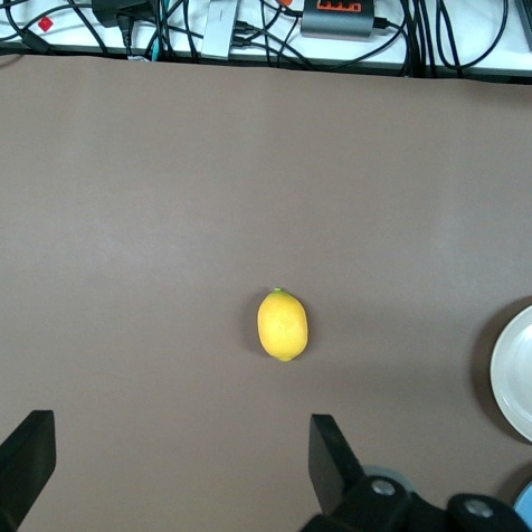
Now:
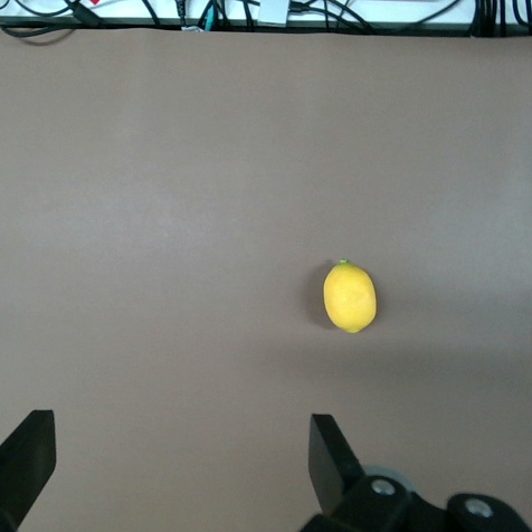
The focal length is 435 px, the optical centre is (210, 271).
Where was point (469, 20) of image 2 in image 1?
[401, 61]
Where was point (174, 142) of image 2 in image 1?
[117, 167]
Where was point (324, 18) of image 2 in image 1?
[265, 53]
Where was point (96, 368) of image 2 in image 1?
[33, 391]
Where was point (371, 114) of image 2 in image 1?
[308, 146]
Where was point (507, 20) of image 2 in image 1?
[437, 62]
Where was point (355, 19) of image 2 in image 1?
[295, 55]
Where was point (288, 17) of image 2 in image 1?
[231, 50]
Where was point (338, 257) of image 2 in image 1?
[273, 285]
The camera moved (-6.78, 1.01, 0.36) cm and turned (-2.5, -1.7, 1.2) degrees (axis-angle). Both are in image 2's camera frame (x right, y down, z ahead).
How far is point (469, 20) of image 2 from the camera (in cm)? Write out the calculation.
Same point in image 1: (401, 61)
Lens distortion: small
With the camera's turn undone = (401, 61) rotated by (2.5, 1.7, -1.2) degrees = (416, 30)
Disparity in x = 416 − 469 = -53 px
Pixels from centre = 416 − 210 = 206 px
Depth = (focal length × move right − pixels from centre × move ahead) ÷ disparity = (435 × (-6.78) − 206 × 0.36) ÷ (-53) = (-2949.3 − 74.16) ÷ (-53) = -3023.46 ÷ (-53) = 57.0 cm
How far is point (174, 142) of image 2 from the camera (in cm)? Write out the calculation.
Same point in image 1: (117, 167)
Lens distortion: small
With the camera's turn undone = (117, 167) rotated by (2.5, 1.7, -1.2) degrees = (127, 149)
Disparity in x = 127 − 174 = -47 px
Pixels from centre = 127 − 210 = -83 px
Depth = (focal length × move right − pixels from centre × move ahead) ÷ disparity = (435 × (-6.78) − (-83) × 0.36) ÷ (-47) = (-2949.3 − (-29.88)) ÷ (-47) = -2919.42 ÷ (-47) = 62.1 cm
